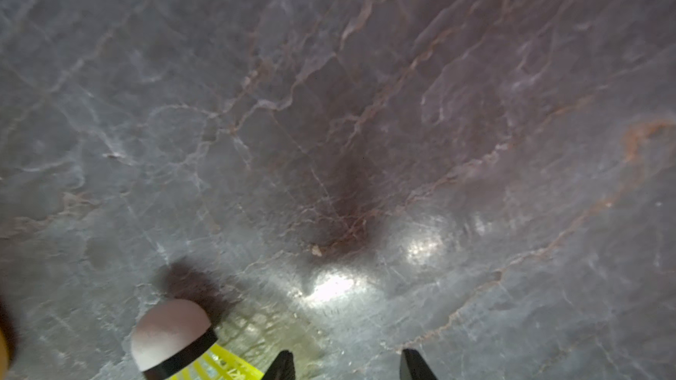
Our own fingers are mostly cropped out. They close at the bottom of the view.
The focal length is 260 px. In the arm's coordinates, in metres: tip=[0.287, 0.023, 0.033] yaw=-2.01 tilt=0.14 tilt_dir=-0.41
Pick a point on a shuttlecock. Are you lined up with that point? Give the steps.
Shuttlecock: at (173, 335)
Going straight down, the gripper lands at: (348, 318)
Offset right in the picture ≈ -0.068 m
Offset up in the picture ≈ 0.006 m, ignoring height (the point only appears below the landing spot because of the viewpoint)
Picture right, in the arm's axes = (cos(yaw), sin(yaw)) = (cos(-2.01), sin(-2.01)) = (-0.425, -0.905)
Picture up, in the arm's axes = (-sin(yaw), cos(yaw)) = (0.905, -0.425)
Move = offset right · picture right + offset up · picture up = -0.068 · (-0.425, -0.905) + 0.006 · (0.905, -0.425) = (0.034, 0.059) m
Goal = tip + move = (0.287, 0.023) + (0.034, 0.059) = (0.321, 0.082) m
Distance to move = √(0.034² + 0.059²) = 0.068 m
Lined up (within 0.02 m)? 0.068 ≥ 0.02, so no
